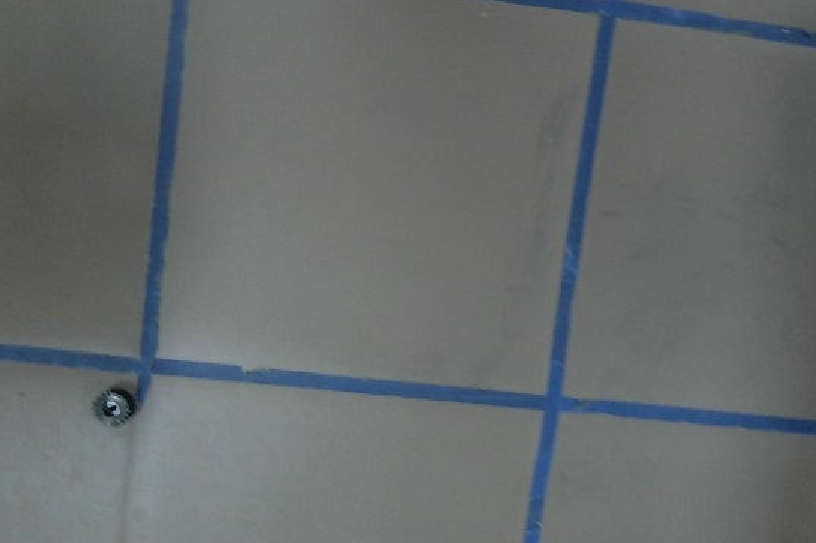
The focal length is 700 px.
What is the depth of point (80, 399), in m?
0.414
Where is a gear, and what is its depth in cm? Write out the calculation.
Pixel: (116, 405)
Edges: (100, 420), (128, 392)
Apparent span = √((128 - 100)² + (420 - 392)²) = 40 px
Actual span ≈ 2.4 cm
Distance from the camera = focal length · actual span / apparent span = 700 · 2.4 / 40 = 42.0 cm
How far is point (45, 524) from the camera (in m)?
0.421
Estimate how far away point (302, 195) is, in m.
0.410
